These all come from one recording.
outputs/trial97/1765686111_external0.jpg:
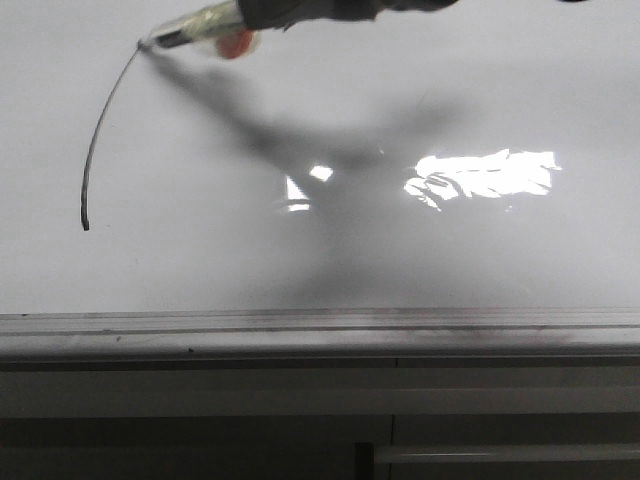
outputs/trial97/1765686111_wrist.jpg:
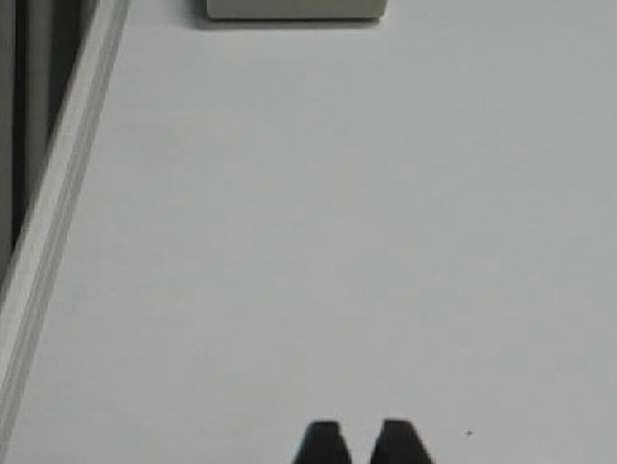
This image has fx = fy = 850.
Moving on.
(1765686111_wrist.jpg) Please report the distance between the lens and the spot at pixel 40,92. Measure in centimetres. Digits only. 81.2
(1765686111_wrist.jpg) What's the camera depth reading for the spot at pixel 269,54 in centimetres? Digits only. 48.1
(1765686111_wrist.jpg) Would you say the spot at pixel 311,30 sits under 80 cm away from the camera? yes
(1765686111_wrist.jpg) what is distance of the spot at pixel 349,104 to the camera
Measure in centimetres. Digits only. 45.7
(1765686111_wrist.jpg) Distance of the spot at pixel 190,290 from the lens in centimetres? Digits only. 38.1
